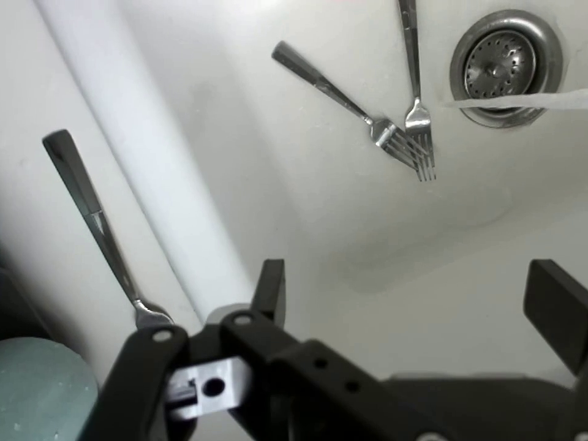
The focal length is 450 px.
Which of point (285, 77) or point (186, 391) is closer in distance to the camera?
point (186, 391)

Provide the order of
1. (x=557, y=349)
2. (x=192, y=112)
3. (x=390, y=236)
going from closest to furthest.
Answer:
(x=557, y=349) → (x=192, y=112) → (x=390, y=236)

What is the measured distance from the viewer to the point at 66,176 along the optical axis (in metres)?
0.310

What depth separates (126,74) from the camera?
27.9 centimetres

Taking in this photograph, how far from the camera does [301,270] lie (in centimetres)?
45.2

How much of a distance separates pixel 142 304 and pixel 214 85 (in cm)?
21.3

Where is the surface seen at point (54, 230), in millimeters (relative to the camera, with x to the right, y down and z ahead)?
(-164, 7, 321)

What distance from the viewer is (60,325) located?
33.7cm

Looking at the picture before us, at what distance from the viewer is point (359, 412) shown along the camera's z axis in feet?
0.248

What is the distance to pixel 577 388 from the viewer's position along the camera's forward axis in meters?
0.080

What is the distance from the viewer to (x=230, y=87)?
435mm

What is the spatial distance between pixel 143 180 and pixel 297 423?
228 mm

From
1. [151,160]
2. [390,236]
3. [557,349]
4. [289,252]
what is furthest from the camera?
[390,236]

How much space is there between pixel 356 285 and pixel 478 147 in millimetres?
193

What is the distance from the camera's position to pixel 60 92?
0.298 metres

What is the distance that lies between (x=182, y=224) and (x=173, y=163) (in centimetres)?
4.0

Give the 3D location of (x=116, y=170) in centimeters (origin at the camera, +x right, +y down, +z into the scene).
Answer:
(-11.7, -3.3, 30.6)

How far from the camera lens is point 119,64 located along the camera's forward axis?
0.913 feet

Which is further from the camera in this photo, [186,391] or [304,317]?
[304,317]

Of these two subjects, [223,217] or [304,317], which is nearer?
[223,217]

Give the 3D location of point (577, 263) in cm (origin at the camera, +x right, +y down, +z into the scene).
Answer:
(26.4, 4.0, 40.3)

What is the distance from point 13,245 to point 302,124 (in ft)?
0.886

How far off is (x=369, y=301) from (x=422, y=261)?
0.071 meters
